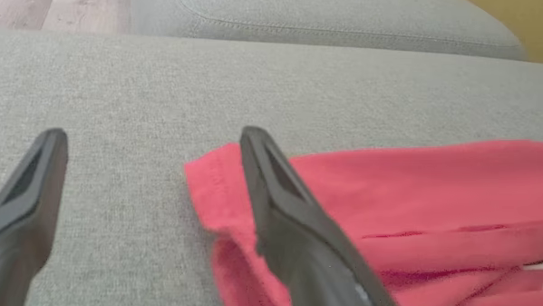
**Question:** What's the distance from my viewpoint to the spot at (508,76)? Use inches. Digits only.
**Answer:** 18.4

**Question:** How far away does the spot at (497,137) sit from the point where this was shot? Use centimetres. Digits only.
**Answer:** 33.8

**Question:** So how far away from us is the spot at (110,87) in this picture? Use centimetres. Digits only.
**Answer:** 28.1

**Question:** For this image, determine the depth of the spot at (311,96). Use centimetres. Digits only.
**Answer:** 32.9

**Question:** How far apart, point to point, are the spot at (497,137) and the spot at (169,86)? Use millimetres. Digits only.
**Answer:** 220

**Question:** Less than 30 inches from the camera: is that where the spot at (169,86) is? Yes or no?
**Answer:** yes

